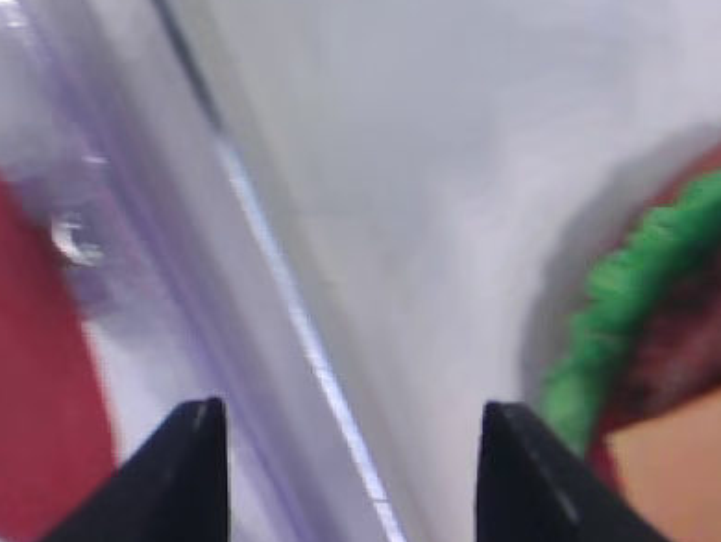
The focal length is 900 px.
Query: i need the depth for the surface at [516, 430]
[cm] Leave out the unit.
Result: 10.7
Query: How far into the scene is the surface at [344, 86], counting from the camera, in cm? Leave out the unit.
Result: 20.2
Query: Looking at this photo, is the surface at [464, 398] or the surface at [135, 145] farther from where the picture was taken?
Result: surface at [464, 398]
Query: Give an estimate of the distance between the surface at [516, 430] and the surface at [344, 86]. [cm] Leave out the unit.
Result: 11.5
Query: The surface at [450, 465] and the surface at [496, 74]: which one is nearer to the camera?
Result: surface at [496, 74]
Query: What's the depth of the surface at [326, 176] in this frame, in cm? Leave out the unit.
Result: 21.0
Query: The surface at [450, 465] and the surface at [464, 398]: distance, in cm? Leave out the unit.
Result: 2.1
